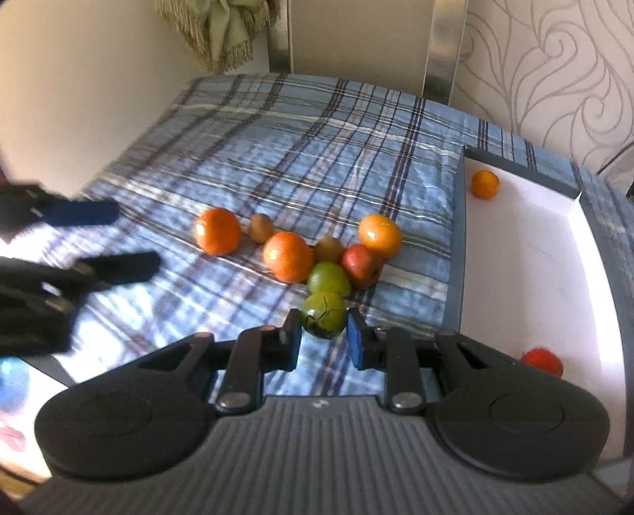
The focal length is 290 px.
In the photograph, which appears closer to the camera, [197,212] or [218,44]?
[197,212]

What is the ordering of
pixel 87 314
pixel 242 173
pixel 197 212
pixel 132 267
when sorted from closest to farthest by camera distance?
pixel 132 267, pixel 87 314, pixel 197 212, pixel 242 173

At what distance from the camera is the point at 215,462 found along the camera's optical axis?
1.46 inches

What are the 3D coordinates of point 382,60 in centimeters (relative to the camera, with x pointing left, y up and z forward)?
(-11.8, 35.5, 48.3)

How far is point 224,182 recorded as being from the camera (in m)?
0.307

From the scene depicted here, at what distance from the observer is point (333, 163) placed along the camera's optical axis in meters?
0.330

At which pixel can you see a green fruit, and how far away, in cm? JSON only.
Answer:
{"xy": [328, 279], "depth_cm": 19.7}

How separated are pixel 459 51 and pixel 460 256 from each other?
432 mm

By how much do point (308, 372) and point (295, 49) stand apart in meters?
0.617

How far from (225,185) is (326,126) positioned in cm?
17.4

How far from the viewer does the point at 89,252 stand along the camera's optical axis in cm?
23.2

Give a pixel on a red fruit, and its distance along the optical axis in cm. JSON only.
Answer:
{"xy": [542, 361], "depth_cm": 13.6}

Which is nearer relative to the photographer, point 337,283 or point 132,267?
point 132,267

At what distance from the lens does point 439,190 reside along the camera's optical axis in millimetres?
298

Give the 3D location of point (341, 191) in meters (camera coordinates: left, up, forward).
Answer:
(-0.021, 0.053, 0.296)

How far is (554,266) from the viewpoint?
226mm

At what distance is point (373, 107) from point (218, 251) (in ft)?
1.079

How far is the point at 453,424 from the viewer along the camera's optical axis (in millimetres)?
45

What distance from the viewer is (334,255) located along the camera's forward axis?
217 millimetres
